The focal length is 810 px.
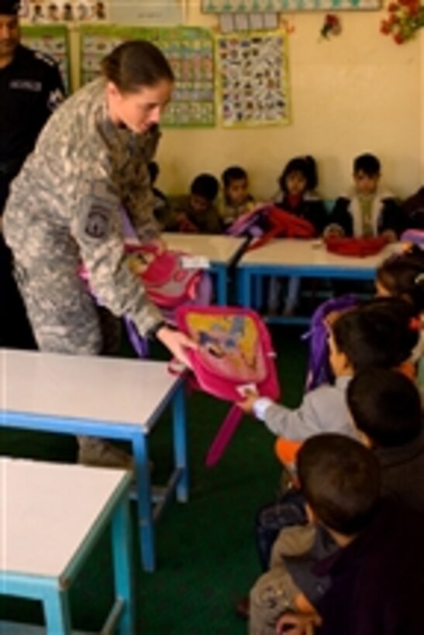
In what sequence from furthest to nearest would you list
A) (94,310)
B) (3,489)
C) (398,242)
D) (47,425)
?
(398,242) → (94,310) → (47,425) → (3,489)

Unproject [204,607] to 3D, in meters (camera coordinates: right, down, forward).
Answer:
(-0.02, 0.82, 2.29)

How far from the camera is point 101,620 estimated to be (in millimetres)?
2258

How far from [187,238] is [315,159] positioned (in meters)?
0.93

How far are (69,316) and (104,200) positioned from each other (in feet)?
1.70

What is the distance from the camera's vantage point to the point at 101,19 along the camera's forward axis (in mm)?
4574

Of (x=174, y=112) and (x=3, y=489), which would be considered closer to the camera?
(x=3, y=489)

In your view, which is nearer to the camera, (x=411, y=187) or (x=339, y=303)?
(x=339, y=303)

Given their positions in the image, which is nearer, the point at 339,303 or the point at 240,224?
the point at 339,303

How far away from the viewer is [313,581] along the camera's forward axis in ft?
5.85

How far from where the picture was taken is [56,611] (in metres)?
1.60

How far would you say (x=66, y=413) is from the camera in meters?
2.24

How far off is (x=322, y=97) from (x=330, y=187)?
50cm

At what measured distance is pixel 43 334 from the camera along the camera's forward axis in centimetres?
264

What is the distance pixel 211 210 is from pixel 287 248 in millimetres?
627

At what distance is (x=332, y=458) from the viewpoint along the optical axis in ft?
5.30

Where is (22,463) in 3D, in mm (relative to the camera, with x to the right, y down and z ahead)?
(-457, 353, 1957)

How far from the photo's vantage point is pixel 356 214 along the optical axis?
173 inches

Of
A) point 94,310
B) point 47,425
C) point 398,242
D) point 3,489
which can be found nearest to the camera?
point 3,489

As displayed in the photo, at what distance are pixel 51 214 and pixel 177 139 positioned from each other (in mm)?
2420

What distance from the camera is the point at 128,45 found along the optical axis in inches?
83.3

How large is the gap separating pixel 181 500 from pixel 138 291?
34.1 inches

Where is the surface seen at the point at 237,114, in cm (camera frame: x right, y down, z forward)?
(14, -114, 457)
